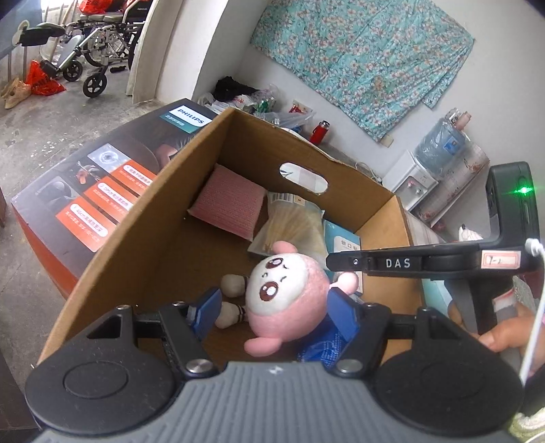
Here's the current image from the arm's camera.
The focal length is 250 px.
The camera sees the surface at column 184, row 327 at a depth of 79 mm.
The segment joining the surface at column 184, row 327 and the surface at column 186, row 245 has a length of 224 mm.
The surface at column 270, row 223 lies at roughly 352 mm from the camera.
The surface at column 310, row 250 is at a depth of 339 mm.
From the viewpoint, the surface at column 186, row 245 is farther than the surface at column 73, row 311 by approximately 204 mm.
The depth of the surface at column 326, row 53 is 1398 mm.
